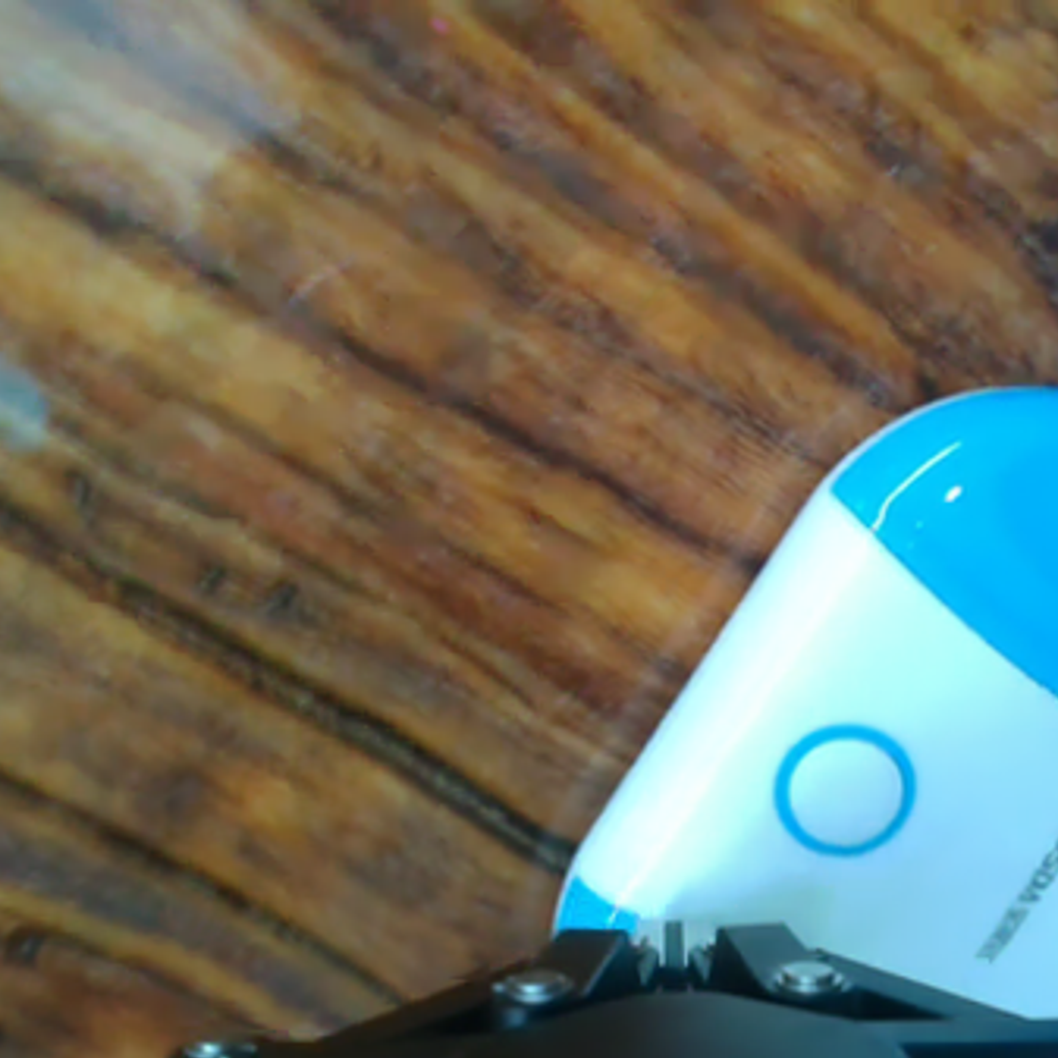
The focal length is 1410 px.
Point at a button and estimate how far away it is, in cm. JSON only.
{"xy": [849, 770], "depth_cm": 25.8}
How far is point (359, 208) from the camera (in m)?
0.236
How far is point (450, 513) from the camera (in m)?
0.257
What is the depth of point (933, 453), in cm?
25.4
